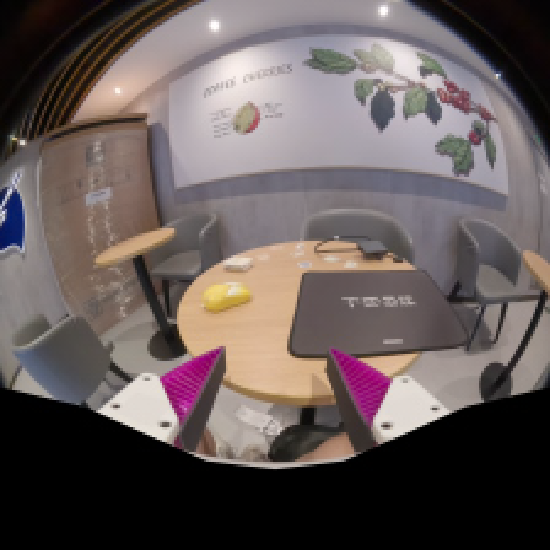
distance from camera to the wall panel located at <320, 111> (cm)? around 109.5cm
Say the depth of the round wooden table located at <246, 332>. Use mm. around 330mm
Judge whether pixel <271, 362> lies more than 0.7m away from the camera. no
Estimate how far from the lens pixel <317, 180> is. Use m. around 1.384m
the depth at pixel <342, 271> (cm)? around 47.6cm
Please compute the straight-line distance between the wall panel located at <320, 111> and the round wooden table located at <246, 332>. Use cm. around 144.0cm
